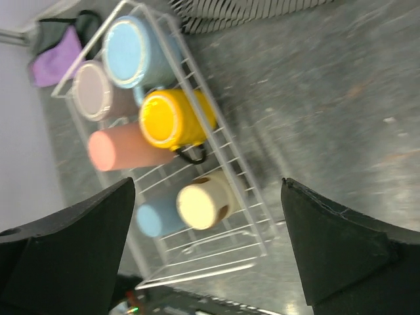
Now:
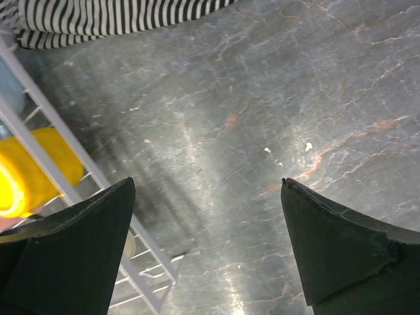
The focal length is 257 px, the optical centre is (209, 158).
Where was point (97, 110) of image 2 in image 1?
[230, 82]
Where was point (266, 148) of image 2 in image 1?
[387, 118]
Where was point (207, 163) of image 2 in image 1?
[323, 131]
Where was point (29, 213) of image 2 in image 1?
[177, 146]
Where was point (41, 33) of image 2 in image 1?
[201, 19]
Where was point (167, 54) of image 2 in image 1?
[301, 33]
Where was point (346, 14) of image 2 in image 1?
out of view
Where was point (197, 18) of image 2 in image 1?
[336, 0]
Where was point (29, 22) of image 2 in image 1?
[198, 10]
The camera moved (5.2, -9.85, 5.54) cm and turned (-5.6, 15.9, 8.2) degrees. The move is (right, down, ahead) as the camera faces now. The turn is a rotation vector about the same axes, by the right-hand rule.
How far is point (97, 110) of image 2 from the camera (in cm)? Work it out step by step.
Match in image 1: (230, 82)
Lens distortion: small
Corrected for the turn = (230, 82) rotated by (5.6, -15.9, -8.2) degrees = (144, 55)
Shift in y = 55 - 110 = -55 px
Pixels from centre = 55 - 158 = -103 px
Depth = (focal length · move down - pixels from centre · move ahead) / shift = (257 · (-9.85) - (-103) · 5.54) / (-55) = (-2531.45 - (-570.62)) / (-55) = -1960.83 / (-55) = 35.7 cm
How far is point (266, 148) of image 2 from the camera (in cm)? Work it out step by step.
Match in image 1: (387, 118)
Lens distortion: small
Corrected for the turn = (387, 118) rotated by (5.6, -15.9, -8.2) degrees = (291, 81)
Shift in y = 81 - 148 = -67 px
Pixels from centre = 81 - 158 = -77 px
Depth = (focal length · move down - pixels from centre · move ahead) / shift = (257 · (-9.85) - (-77) · 5.54) / (-67) = (-2531.45 - (-426.58)) / (-67) = -2104.87 / (-67) = 31.4 cm
